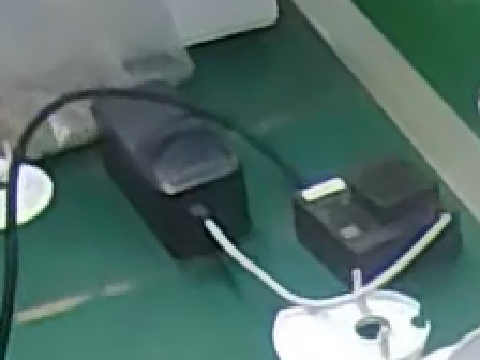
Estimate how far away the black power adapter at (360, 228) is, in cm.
71.0
